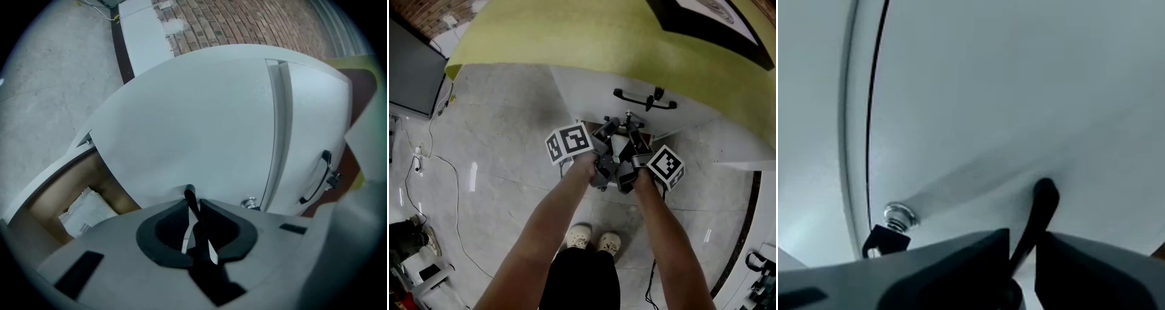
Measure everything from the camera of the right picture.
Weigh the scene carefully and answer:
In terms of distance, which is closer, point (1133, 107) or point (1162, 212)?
point (1133, 107)

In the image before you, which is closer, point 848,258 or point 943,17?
point 943,17

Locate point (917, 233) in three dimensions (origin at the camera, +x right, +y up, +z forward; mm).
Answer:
(-33, -47, 128)

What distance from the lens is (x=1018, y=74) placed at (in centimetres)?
7.0

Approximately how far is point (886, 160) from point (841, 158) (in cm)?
2.8

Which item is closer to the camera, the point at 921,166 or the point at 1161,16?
the point at 1161,16

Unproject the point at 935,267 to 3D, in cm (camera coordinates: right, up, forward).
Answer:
(-1.4, -3.9, 7.3)

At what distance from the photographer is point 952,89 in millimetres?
78

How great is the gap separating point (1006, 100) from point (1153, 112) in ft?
0.199

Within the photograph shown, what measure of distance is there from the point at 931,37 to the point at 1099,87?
0.211 feet

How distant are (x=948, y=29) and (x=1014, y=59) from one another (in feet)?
0.084

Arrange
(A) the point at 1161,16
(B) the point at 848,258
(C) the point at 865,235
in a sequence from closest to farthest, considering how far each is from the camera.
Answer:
(A) the point at 1161,16 → (C) the point at 865,235 → (B) the point at 848,258

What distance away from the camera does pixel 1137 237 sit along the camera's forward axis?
99 millimetres

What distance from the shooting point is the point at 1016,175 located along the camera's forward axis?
9.2cm

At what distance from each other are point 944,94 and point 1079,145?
58 millimetres

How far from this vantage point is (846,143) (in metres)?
0.103

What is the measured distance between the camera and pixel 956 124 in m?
0.085

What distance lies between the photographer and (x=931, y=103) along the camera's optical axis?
0.273ft

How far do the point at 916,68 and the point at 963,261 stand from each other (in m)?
0.075

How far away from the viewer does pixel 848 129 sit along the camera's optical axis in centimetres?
9.8

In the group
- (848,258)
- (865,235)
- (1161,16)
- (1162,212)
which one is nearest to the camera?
(1161,16)

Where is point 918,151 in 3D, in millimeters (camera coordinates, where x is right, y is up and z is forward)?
(-23, 2, 96)

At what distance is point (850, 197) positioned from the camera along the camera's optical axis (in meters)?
0.123
